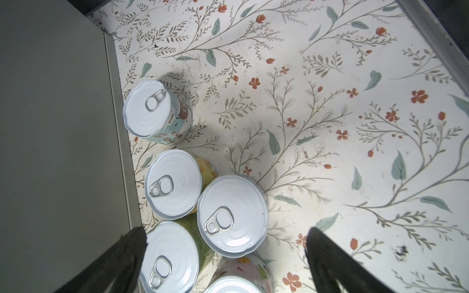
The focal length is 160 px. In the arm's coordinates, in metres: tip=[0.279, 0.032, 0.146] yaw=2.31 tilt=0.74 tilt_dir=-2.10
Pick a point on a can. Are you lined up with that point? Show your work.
Can: at (157, 114)
Spot straight below the gripper: (244, 213)
Offset right in the picture ~ -0.110 m
Offset up in the picture ~ 0.111 m
Picture right, in the arm's axes = (cos(yaw), sin(yaw)) = (cos(2.31), sin(2.31)) = (-0.674, 0.739)
Picture up, in the arm's axes = (-sin(yaw), cos(yaw)) = (-0.739, -0.674)
Move = offset right * picture right + offset up * picture up = -0.110 * (-0.674, 0.739) + 0.111 * (-0.739, -0.674) = (-0.008, -0.156) m
Goal = tip + move = (0.279, 0.032) + (-0.008, -0.156) = (0.271, -0.124) m
Length of the move = sqrt((-0.008)**2 + (-0.156)**2) = 0.156 m
Lined up (within 0.02 m)? 0.156 >= 0.02, so no
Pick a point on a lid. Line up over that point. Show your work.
Lid: at (173, 180)
Spot straight below the gripper: (244, 213)
Offset right in the picture ~ -0.082 m
Offset up in the picture ~ 0.032 m
Picture right, in the arm's axes = (cos(yaw), sin(yaw)) = (cos(2.31), sin(2.31)) = (-0.674, 0.739)
Picture up, in the arm's axes = (-sin(yaw), cos(yaw)) = (-0.739, -0.674)
Move = offset right * picture right + offset up * picture up = -0.082 * (-0.674, 0.739) + 0.032 * (-0.739, -0.674) = (0.032, -0.082) m
Goal = tip + move = (0.279, 0.032) + (0.032, -0.082) = (0.311, -0.050) m
Length of the move = sqrt(0.032**2 + (-0.082)**2) = 0.088 m
Already lined up (within 0.02 m)? 0.088 >= 0.02, so no
